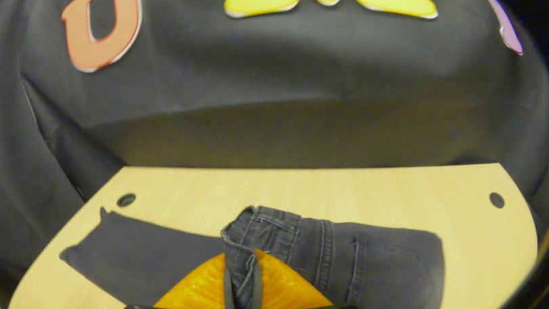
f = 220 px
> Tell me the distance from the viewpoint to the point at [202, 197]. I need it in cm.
About 44.0 centimetres
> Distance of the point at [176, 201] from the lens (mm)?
About 431 millimetres
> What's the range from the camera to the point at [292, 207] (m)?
About 0.393 metres
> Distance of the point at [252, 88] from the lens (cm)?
About 38.4 centimetres
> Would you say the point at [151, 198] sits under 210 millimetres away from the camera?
No
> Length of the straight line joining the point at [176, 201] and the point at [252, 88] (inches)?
About 12.2 inches
